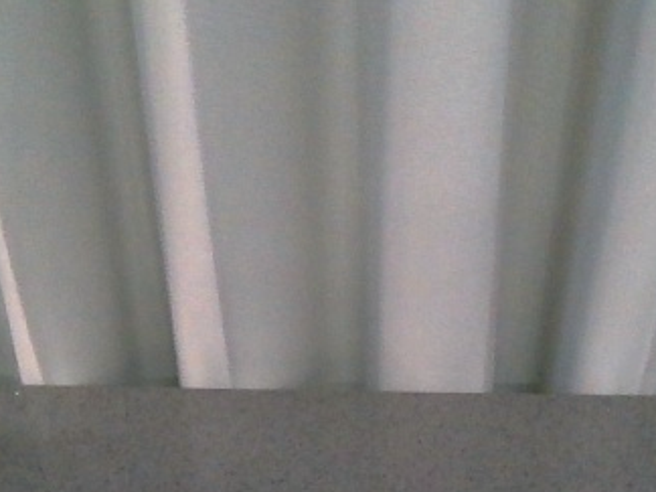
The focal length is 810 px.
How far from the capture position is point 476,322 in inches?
24.43

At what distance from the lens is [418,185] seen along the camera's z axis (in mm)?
582

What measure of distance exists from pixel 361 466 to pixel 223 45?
295 millimetres

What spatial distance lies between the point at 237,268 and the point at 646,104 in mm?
304

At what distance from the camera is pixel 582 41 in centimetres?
56.7

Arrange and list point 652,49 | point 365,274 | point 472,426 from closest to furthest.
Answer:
point 652,49 → point 472,426 → point 365,274

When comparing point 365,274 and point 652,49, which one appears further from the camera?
point 365,274

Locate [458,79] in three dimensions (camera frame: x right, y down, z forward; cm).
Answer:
(8.5, -10.7, 54.2)

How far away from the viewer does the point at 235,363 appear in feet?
2.094

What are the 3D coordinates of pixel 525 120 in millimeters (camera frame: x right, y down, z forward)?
(137, -86, 577)

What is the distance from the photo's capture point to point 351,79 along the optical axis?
1.921 feet

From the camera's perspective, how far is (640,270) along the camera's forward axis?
0.593 m

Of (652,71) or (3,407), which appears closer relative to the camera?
(652,71)

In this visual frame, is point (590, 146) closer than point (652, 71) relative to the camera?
No

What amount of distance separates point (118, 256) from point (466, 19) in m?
0.317

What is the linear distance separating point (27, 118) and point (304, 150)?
19.2 cm

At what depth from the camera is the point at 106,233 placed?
0.630 metres

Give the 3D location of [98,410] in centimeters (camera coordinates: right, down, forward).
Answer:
(-17.9, 12.7, 61.3)

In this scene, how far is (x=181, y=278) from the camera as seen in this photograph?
2.022ft

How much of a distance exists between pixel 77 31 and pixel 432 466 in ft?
1.263

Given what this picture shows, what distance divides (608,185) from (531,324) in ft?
0.442

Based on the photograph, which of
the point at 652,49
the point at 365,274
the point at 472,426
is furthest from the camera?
the point at 365,274

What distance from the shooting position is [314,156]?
1.967ft
